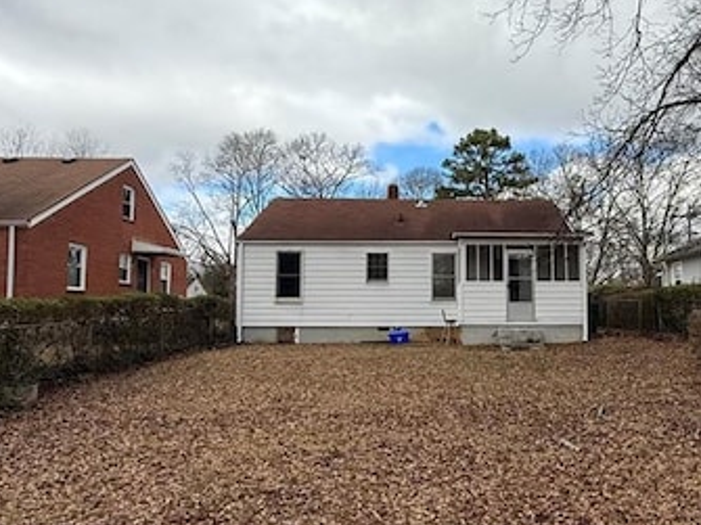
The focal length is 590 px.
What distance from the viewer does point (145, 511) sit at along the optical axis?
4.68 m

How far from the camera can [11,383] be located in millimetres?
9169

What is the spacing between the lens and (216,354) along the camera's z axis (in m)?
14.6

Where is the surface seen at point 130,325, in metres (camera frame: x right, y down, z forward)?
(-4.34, 1.31, 12.99)

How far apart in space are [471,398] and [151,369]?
6970 mm

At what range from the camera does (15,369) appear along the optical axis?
30.9 feet

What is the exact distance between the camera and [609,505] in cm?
409

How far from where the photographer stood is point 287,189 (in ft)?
116

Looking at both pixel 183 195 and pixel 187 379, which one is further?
pixel 183 195

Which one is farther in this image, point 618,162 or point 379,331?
point 379,331

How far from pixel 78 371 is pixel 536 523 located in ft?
31.0

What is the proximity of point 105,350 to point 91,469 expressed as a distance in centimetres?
652

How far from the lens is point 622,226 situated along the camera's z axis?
26.2 meters

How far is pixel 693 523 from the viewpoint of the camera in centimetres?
362

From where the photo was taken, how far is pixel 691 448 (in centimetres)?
530

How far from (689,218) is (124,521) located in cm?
2648

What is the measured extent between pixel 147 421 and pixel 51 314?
12.1 feet

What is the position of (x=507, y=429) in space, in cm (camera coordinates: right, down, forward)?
(182, 193, 649)

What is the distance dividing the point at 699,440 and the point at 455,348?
359 inches

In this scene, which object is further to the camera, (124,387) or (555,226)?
(555,226)

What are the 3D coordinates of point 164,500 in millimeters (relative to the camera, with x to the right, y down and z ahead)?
(-1406, 1876, 4870)

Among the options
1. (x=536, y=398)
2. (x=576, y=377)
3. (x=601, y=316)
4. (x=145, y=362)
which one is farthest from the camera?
(x=601, y=316)

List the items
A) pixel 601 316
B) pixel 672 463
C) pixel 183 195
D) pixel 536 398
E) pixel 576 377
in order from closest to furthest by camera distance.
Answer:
pixel 672 463
pixel 536 398
pixel 576 377
pixel 601 316
pixel 183 195
